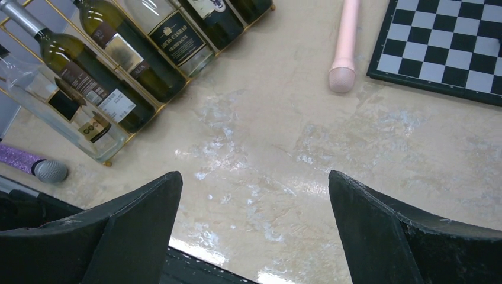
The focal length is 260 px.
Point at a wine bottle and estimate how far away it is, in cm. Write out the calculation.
Pixel: (110, 29)
Endpoints: (113, 58), (140, 31)
Span in the image = sqrt((140 - 113)^2 + (58 - 31)^2) = 38 px
Actual span: about 7.0 cm
Distance = focal length * actual span / span in the image = 260 * 7.0 / 38 = 47.9 cm
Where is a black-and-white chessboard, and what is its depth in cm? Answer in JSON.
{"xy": [438, 52], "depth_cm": 45.5}
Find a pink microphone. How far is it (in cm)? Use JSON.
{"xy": [342, 73], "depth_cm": 45.4}
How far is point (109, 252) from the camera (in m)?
0.073
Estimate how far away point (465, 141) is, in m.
0.423
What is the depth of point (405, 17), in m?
0.489
